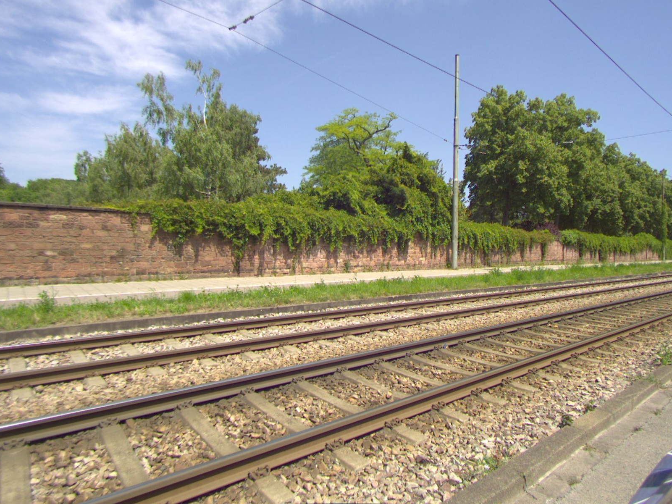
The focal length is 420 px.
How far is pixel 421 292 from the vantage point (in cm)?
1212

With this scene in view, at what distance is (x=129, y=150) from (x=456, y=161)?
29.2 m

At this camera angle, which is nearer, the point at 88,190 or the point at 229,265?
the point at 229,265

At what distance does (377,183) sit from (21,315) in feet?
56.3

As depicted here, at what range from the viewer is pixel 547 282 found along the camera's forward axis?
55.3 ft

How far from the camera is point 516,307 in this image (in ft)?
35.1

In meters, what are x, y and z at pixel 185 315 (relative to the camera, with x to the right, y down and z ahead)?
(-2.82, 1.14, 7.90)

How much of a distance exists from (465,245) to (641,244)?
39538mm

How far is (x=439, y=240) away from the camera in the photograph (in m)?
22.6

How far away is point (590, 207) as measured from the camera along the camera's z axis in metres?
42.5

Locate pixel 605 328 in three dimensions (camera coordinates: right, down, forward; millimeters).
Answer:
(5412, 1476, 8243)

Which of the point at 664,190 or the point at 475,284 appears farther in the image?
the point at 664,190

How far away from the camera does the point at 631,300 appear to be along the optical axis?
12.2m

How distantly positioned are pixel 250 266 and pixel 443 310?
752cm

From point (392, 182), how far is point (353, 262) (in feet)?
15.7

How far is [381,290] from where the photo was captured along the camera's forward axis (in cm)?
1152

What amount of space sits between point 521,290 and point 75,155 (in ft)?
274

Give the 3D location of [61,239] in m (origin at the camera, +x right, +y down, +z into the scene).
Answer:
(-7.57, -0.33, 11.68)

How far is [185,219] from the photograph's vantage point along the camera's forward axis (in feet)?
44.5

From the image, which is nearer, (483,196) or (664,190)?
(483,196)

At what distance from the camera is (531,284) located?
1602 cm

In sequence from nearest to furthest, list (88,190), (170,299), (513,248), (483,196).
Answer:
(170,299), (513,248), (483,196), (88,190)

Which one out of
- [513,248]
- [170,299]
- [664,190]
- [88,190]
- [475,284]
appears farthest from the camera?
[664,190]
